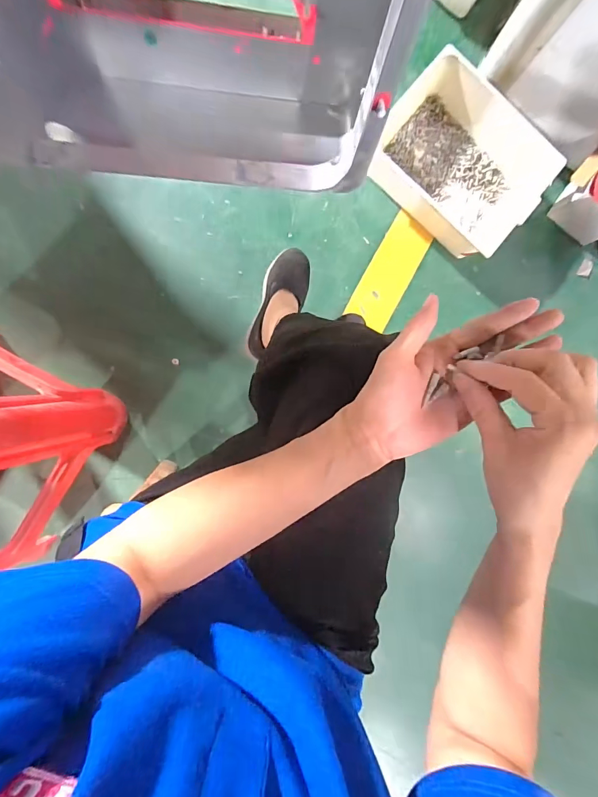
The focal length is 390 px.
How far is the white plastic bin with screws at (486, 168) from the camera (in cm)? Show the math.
Opposite edges: (397, 100), (525, 221)
Real size ≈ 40.0 cm
Apparent size = √((525 − 397)² + (221 − 100)²) = 176 px
Distance from the camera = focal length × real size ÷ apparent size = 390 × 40.0 ÷ 176 = 88.6 cm
